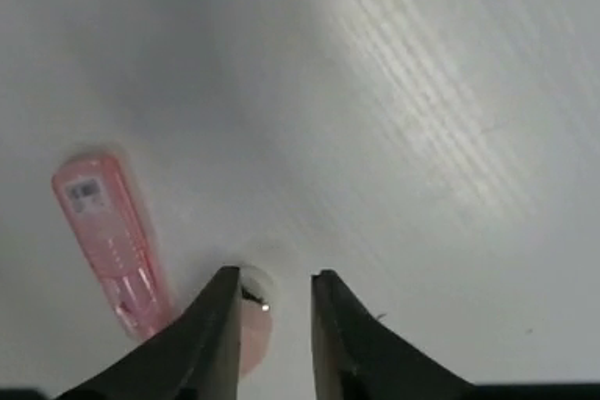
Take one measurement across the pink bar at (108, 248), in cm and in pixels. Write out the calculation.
Physical size ≈ 2.5 cm
Edge pixels: (87, 257), (146, 233)
Size in the image = √((146 - 87)² + (257 - 233)²) = 64 px
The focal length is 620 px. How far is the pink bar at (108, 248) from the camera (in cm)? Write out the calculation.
Distance from the camera = focal length × physical size / size in the image = 620 × 2.5 / 64 = 24.2 cm
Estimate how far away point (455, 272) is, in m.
0.257
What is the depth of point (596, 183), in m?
0.243
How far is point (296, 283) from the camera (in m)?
0.260
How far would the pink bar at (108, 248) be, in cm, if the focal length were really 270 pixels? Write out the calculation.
Distance from the camera = focal length × physical size / size in the image = 270 × 2.5 / 64 = 10.5 cm
